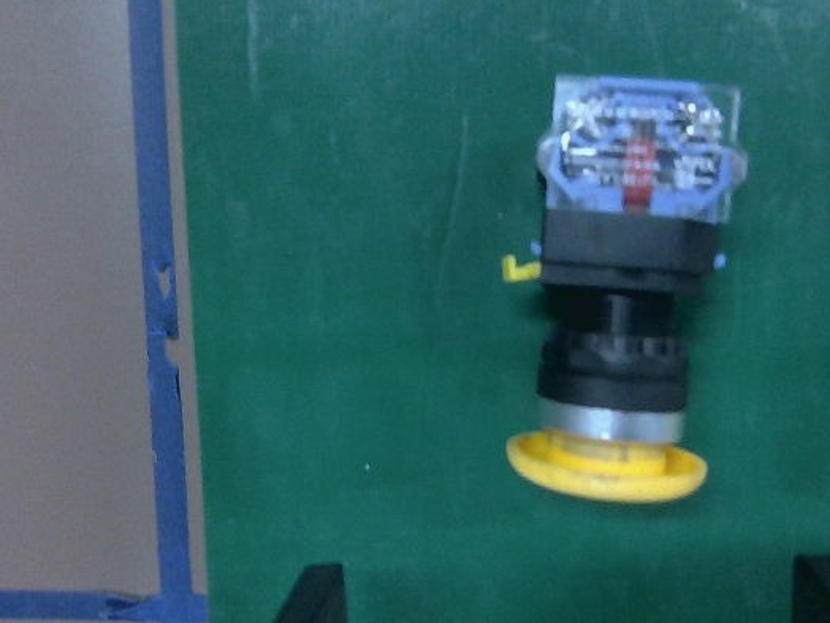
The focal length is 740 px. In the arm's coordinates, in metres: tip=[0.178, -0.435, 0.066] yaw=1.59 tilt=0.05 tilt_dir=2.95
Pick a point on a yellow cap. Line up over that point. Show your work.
Yellow cap: pixel (604, 470)
Spot straight below the gripper: (563, 572)
Offset right in the image ≈ 0.006 m
Offset up in the image ≈ 0.030 m
Image right, in the arm's axes = (cos(yaw), sin(yaw)) = (cos(1.59), sin(1.59)) = (-0.019, 1.000)
Image up, in the arm's axes = (-sin(yaw), cos(yaw)) = (-1.000, -0.019)
Move = offset right × image right + offset up × image up = 0.006 × (-0.019, 1.000) + 0.030 × (-1.000, -0.019) = (-0.030, 0.005) m
New position = tip + move = (0.178, -0.435) + (-0.030, 0.005) = (0.148, -0.430) m
Distance to move = √((-0.030)² + 0.005²) = 0.030 m
Lined up before the move (within 0.02 m)? 0.030 ≥ 0.02, so no
